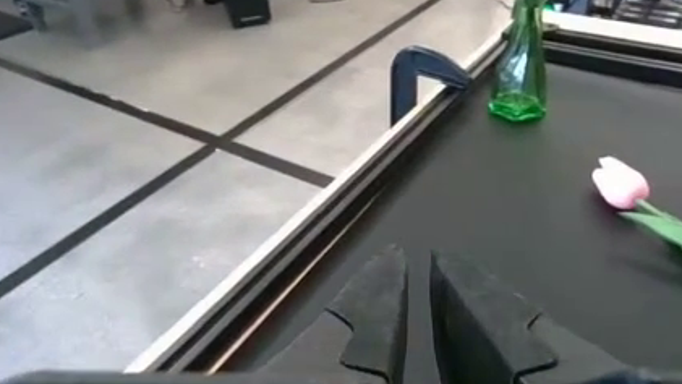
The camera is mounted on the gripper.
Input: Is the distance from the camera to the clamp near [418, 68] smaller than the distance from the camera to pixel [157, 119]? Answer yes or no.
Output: Yes
